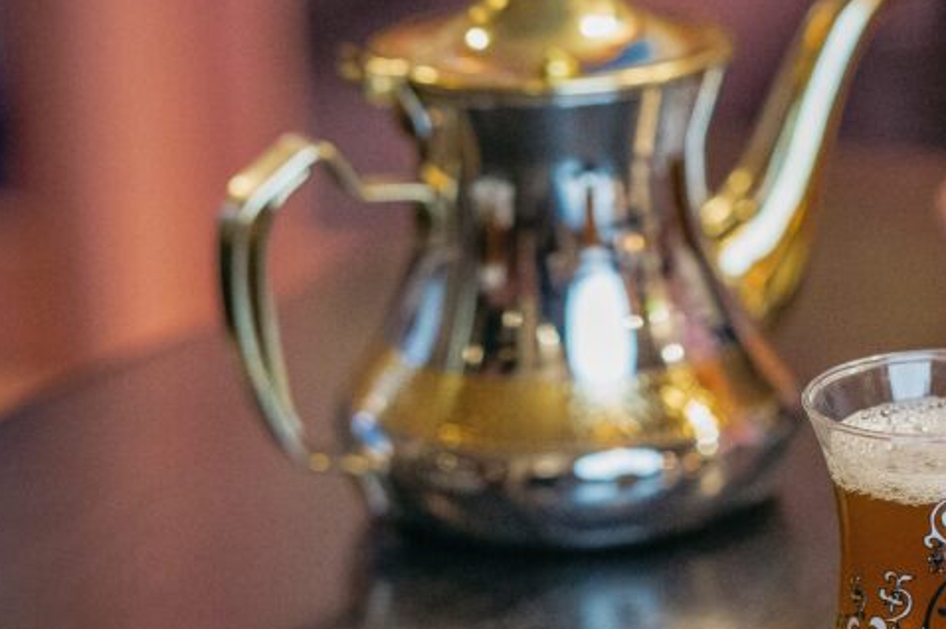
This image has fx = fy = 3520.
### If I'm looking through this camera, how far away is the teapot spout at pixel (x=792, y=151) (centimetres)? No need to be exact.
95 centimetres

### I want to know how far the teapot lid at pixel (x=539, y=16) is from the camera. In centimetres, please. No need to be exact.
87 centimetres

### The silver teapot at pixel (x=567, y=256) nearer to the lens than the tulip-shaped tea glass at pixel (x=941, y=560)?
Nope

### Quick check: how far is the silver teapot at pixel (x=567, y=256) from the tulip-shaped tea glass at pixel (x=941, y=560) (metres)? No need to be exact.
0.16 metres

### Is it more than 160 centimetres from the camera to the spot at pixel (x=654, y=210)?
Nope

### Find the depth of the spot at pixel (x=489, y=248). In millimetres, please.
872 millimetres

